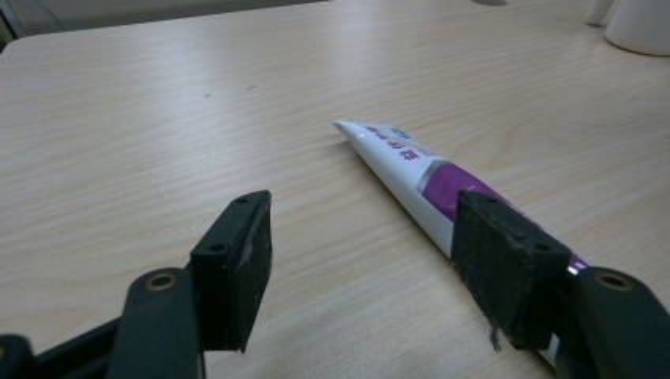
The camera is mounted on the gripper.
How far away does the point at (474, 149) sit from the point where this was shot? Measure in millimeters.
206
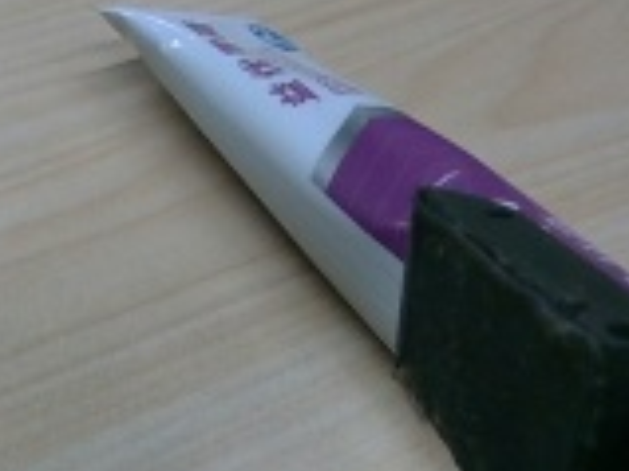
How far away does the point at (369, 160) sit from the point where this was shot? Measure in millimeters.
153
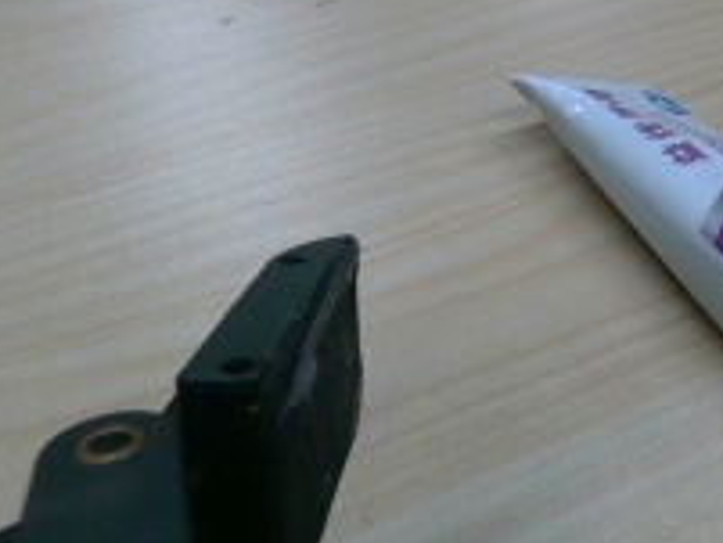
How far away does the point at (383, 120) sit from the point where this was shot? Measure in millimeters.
210
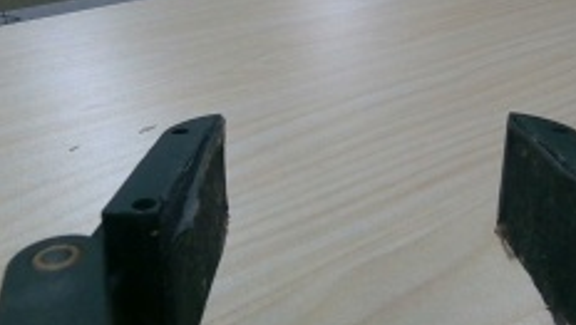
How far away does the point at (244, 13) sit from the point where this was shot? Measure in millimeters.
377
